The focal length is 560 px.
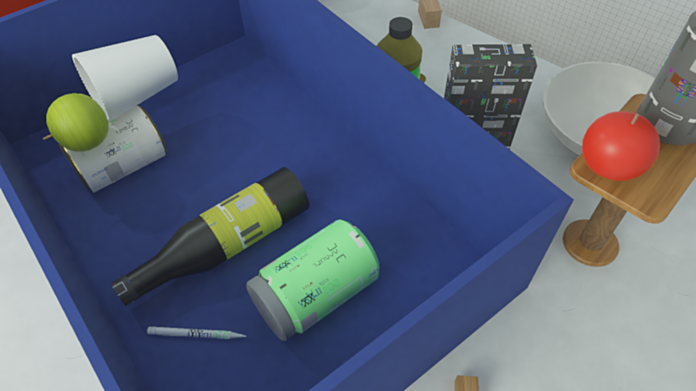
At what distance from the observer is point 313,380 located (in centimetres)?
57.1

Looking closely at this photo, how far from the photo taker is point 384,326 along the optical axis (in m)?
0.605

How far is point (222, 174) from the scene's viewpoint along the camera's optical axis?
0.736 m

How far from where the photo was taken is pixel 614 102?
0.792 meters

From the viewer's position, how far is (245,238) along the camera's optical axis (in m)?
0.630

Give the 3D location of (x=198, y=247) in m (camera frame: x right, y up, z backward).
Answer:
(-0.162, -0.056, -0.605)

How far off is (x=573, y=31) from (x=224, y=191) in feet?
2.360

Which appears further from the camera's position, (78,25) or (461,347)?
(78,25)

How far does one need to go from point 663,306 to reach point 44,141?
81.1cm

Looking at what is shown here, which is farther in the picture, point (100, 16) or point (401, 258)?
point (100, 16)

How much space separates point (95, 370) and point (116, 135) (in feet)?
1.163

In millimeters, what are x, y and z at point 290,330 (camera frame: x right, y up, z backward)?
(-58, -135, -555)

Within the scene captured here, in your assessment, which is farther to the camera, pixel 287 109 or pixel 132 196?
pixel 287 109

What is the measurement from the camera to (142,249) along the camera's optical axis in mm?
668

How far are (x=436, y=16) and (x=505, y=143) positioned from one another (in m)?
0.307

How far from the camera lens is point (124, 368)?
497mm

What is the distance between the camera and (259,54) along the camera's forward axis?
0.880 metres
